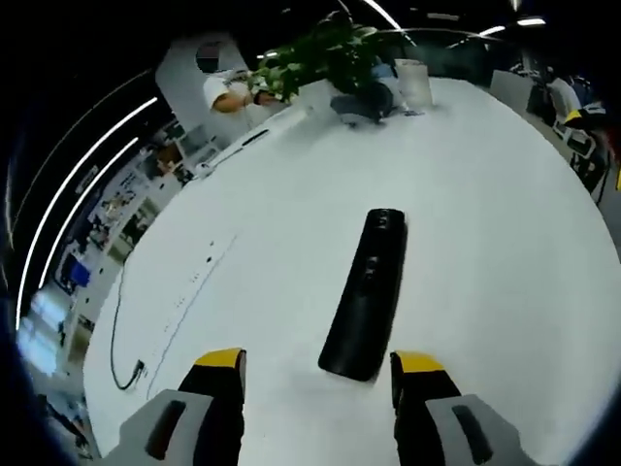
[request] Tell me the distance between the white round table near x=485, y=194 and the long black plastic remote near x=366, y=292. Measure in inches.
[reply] 7.3
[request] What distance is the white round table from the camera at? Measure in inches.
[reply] 6.9
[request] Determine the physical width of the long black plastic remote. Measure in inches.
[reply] 1.7
